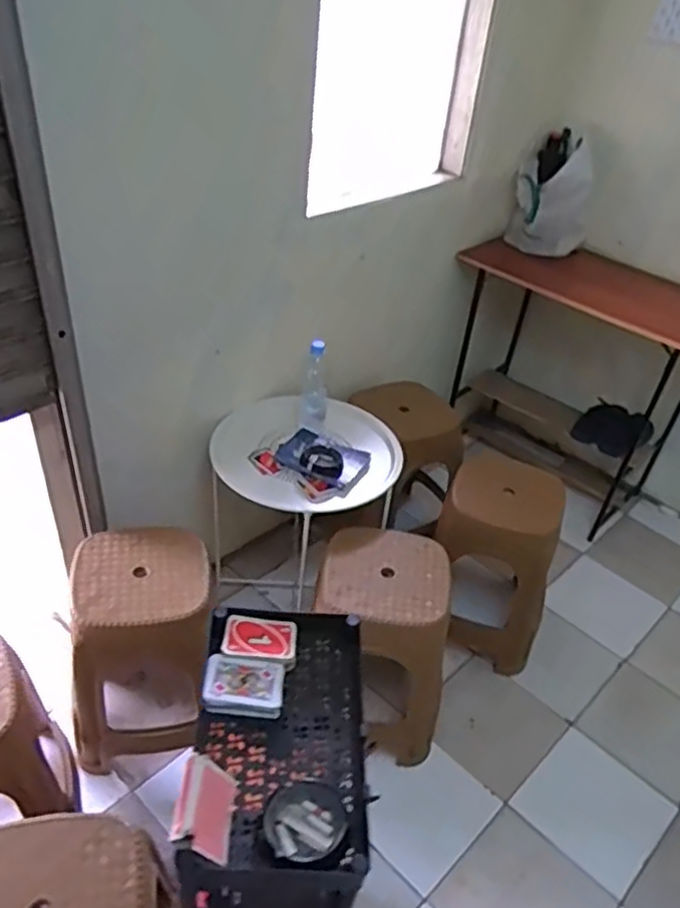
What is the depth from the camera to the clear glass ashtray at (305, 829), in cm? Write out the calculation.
Edge pixels: (262, 824), (348, 824)
True size across the view ≈ 9.1 cm
Size in the image = 348 - 262 = 86 px
Focal length ≈ 700 px
Depth = focal length · true size / size in the image = 700 · 9.1 / 86 = 74.1 cm
